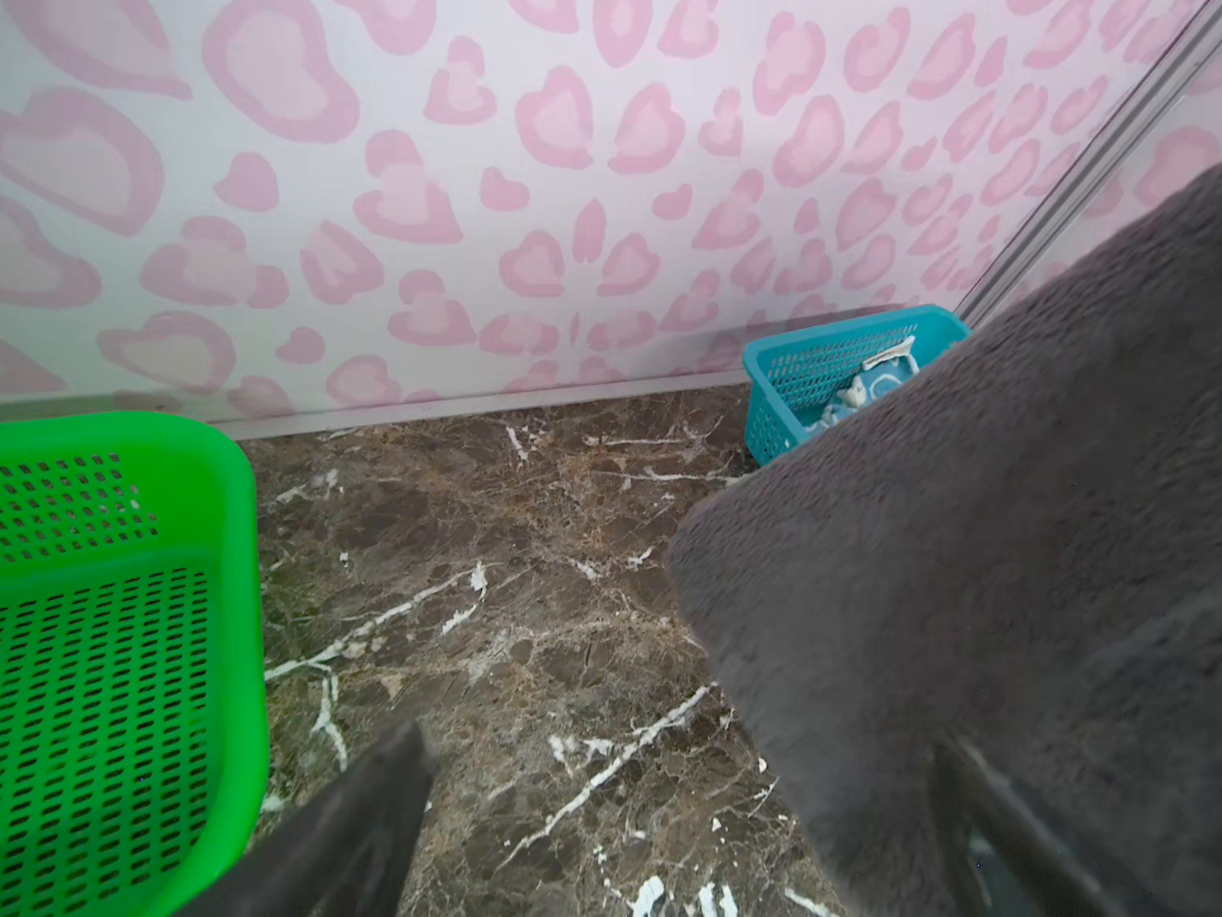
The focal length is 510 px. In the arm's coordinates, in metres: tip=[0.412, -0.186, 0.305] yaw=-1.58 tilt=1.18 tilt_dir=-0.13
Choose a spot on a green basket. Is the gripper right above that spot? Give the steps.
Green basket: pixel (112, 720)
Spot straight below the gripper: (531, 871)
Gap right in the picture ~ -0.244 m
Gap up in the picture ~ 0.063 m
Picture right, in the arm's axes = (cos(yaw), sin(yaw)) = (cos(-1.58), sin(-1.58)) = (-0.009, -1.000)
Picture up, in the arm's axes = (-sin(yaw), cos(yaw)) = (1.000, -0.009)
Move = gap right * picture right + gap up * picture up = -0.244 * (-0.009, -1.000) + 0.063 * (1.000, -0.009) = (0.065, 0.243) m
Goal = tip + move = (0.412, -0.186) + (0.065, 0.243) = (0.477, 0.057) m
Distance to move = sqrt(0.065**2 + 0.243**2) = 0.252 m
Lined up (within 0.02 m)? 0.252 >= 0.02, so no
